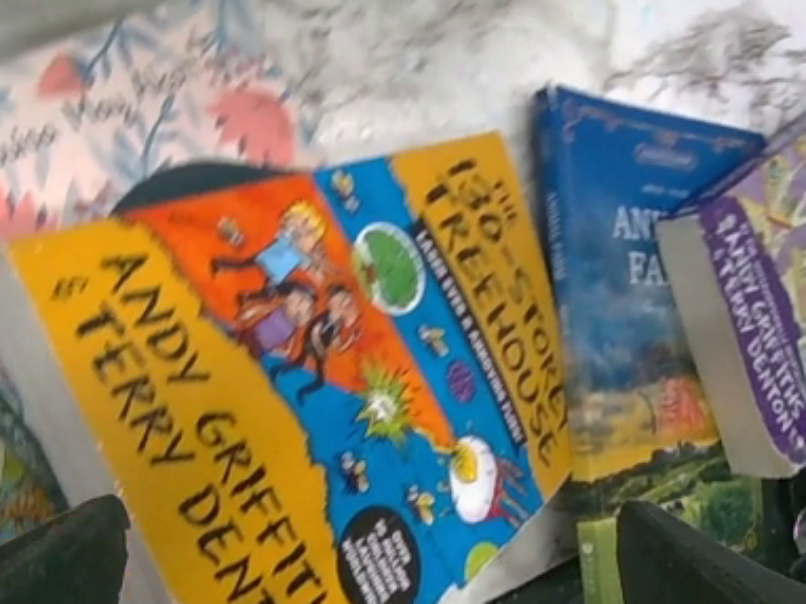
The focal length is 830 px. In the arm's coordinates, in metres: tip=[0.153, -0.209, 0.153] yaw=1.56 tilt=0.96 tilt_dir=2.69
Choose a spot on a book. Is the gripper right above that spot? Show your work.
Book: pixel (773, 288)
Going straight down, the gripper lands at: (252, 483)
Gap right in the picture ≈ 0.266 m
Gap up in the picture ≈ 0.067 m
Picture right, in the arm's axes = (cos(yaw), sin(yaw)) = (cos(1.56), sin(1.56)) = (0.011, 1.000)
Picture up, in the arm's axes = (-sin(yaw), cos(yaw)) = (-1.000, 0.011)
Move = gap right × picture right + gap up × picture up = 0.266 × (0.011, 1.000) + 0.067 × (-1.000, 0.011) = (-0.064, 0.267) m
Target = tip + move = (0.153, -0.209) + (-0.064, 0.267) = (0.089, 0.058) m
Length of the move = √((-0.064)² + 0.267²) = 0.275 m
Lined up (within 0.02 m)? 0.275 ≥ 0.02, so no
